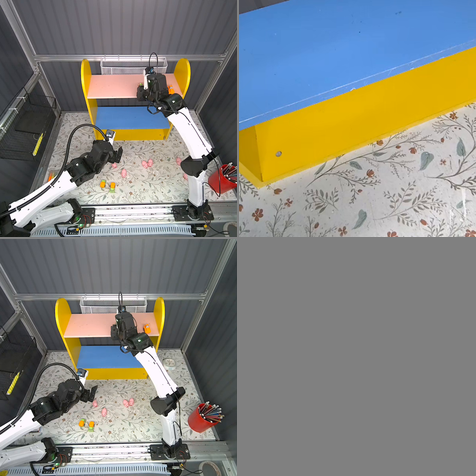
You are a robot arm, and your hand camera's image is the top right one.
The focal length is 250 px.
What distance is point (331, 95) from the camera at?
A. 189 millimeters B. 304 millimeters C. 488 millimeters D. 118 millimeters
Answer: B
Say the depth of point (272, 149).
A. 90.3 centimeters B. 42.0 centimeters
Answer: B
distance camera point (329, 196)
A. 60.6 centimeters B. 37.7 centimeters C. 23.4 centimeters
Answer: B
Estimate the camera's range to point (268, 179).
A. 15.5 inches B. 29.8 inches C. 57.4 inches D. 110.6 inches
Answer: A
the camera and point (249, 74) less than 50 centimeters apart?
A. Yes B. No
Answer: A
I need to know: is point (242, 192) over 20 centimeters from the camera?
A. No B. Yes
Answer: B
